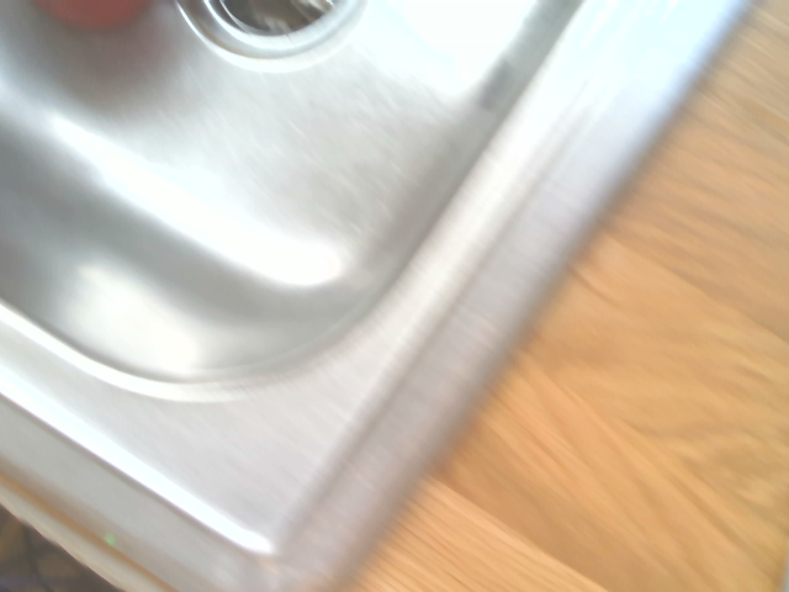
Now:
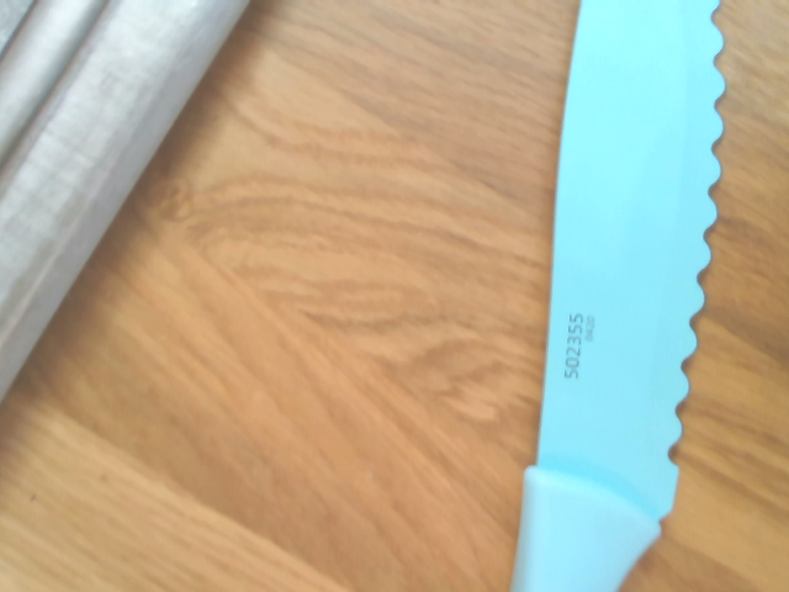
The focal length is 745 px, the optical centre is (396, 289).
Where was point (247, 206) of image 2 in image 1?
[588, 346]
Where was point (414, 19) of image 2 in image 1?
[720, 209]
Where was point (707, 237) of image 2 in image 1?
out of view
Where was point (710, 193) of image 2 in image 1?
out of view
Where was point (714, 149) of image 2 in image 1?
out of view
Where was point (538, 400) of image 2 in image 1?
out of view
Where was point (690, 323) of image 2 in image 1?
out of view
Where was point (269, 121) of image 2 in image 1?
[606, 284]
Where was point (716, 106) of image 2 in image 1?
out of view
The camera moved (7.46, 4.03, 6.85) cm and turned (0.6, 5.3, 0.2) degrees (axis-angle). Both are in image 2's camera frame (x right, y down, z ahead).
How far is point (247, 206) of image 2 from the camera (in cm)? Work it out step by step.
Same point in image 1: (588, 346)
Lens distortion: small
With the camera's turn undone = (588, 346) rotated by (-0.6, -5.3, -0.2) degrees = (516, 352)
Parallax in x = 516 - 247 = 269 px
Pixels from centre = 516 - 396 = 120 px
Depth = (focal length × move right - pixels from centre × move ahead) / parallax = (745 × 7.46 - 120 × 6.85) / 269 = (5557.7 - 822) / 269 = 4735.7 / 269 = 17.6 cm
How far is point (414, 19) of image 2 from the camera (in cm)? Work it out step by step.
Same point in image 1: (720, 209)
Lens distortion: small
With the camera's turn undone = (720, 209) rotated by (-0.6, -5.3, -0.2) degrees = (640, 219)
Parallax in x = 640 - 414 = 226 px
Pixels from centre = 640 - 396 = 244 px
Depth = (focal length × move right - pixels from centre × move ahead) / parallax = (745 × 7.46 - 244 × 6.85) / 226 = (5557.7 - 1671.4) / 226 = 3886.3 / 226 = 17.2 cm
